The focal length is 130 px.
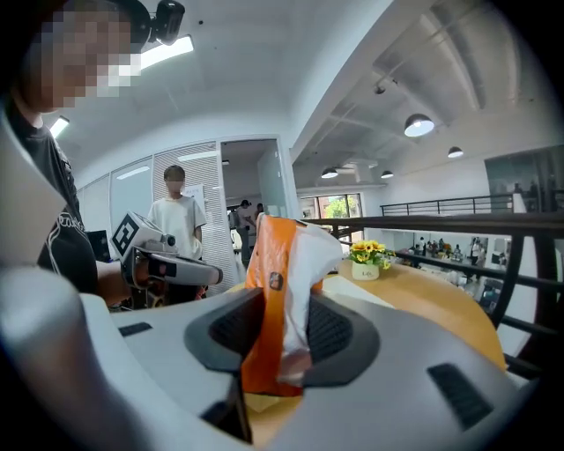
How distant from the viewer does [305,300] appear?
0.10m

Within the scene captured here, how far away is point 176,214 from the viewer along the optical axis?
90.0cm

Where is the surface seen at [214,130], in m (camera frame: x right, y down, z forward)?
(-0.966, -1.313, 1.531)

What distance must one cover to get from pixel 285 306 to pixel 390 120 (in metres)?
4.53

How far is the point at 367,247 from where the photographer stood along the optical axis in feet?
1.57

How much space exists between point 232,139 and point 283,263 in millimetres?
2036

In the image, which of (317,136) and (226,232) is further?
(317,136)

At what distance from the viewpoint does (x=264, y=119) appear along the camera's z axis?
1.67 meters

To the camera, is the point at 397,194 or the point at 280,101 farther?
the point at 397,194

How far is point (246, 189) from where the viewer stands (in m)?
3.50

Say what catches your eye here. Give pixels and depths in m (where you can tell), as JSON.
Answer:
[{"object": "packet", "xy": [286, 264]}, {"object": "person", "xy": [176, 229], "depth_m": 0.887}]

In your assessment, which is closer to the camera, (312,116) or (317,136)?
(312,116)

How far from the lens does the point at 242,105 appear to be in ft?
5.19

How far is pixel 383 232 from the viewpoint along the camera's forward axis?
17.100ft

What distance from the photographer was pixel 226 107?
1.53m

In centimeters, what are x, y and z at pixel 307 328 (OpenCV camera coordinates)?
(2.0, 8.5, 9.1)

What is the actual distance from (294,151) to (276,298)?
6.885 ft

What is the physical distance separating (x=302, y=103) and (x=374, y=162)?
3810 millimetres
